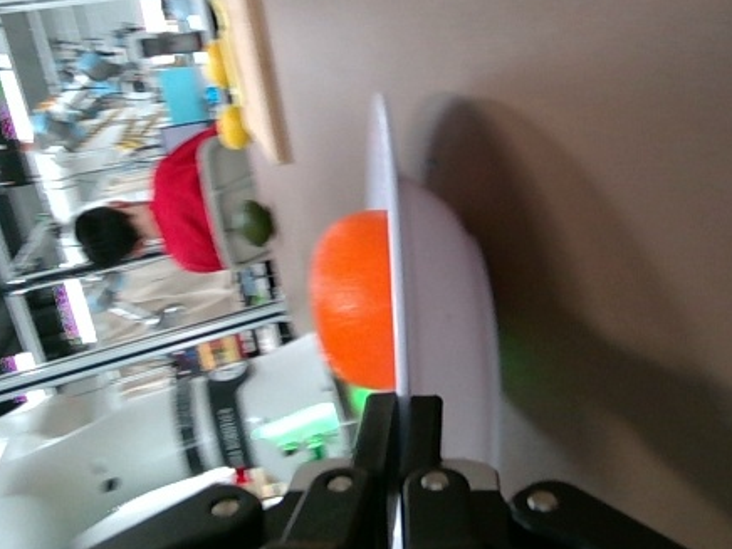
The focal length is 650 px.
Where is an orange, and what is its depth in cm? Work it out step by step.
Pixel: (350, 262)
Opposite edges: (346, 216), (355, 384)
Apparent size = sqrt((355 - 346)**2 + (384 - 216)**2) = 168 px
Physical size ~ 6.1 cm
Distance = focal length * physical size / apparent size = 650 * 6.1 / 168 = 23.6 cm
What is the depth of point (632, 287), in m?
0.172
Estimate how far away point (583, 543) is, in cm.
9.7
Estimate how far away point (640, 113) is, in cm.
15.3
